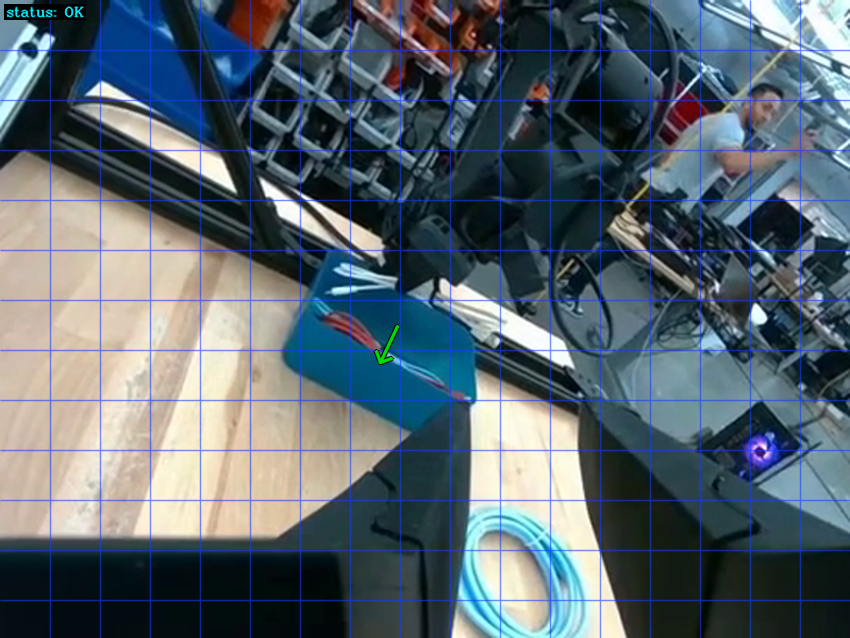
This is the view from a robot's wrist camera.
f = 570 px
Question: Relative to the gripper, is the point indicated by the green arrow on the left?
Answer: yes

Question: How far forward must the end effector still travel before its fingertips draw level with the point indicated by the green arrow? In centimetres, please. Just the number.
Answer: 37.6

